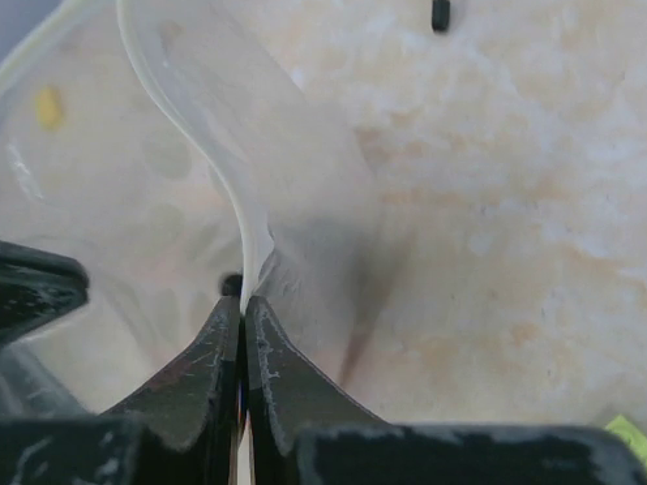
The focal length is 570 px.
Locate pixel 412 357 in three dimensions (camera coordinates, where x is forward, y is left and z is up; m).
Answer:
(0.340, -0.051, -0.067)

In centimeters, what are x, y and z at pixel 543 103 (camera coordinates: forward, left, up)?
(34.3, -12.7, 8.1)

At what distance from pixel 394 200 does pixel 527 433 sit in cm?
33.8

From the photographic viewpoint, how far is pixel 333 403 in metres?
0.08

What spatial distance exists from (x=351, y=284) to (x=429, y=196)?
0.07 meters

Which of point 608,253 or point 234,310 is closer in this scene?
point 234,310

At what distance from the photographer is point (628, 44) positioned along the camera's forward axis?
33.0 cm

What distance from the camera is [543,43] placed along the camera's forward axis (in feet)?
1.15

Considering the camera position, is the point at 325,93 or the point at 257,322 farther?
the point at 325,93

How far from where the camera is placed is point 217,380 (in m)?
0.09

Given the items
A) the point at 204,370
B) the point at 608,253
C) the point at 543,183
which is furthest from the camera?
the point at 543,183

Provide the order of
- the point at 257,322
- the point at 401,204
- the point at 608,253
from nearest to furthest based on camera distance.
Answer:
1. the point at 257,322
2. the point at 608,253
3. the point at 401,204

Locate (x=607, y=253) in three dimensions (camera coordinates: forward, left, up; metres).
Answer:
(0.309, -0.146, -0.005)

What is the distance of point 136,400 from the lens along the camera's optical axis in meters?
0.08

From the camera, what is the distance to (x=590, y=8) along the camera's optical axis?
1.131ft

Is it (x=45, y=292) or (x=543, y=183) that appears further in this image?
(x=543, y=183)

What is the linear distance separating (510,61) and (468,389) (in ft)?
0.65

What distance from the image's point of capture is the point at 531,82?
0.35 m

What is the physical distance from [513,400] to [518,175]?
0.414 feet

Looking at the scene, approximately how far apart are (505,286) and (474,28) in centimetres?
17.0

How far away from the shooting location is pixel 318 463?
3.3cm

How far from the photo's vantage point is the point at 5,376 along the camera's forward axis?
0.683ft

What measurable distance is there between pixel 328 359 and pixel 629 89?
0.23 metres
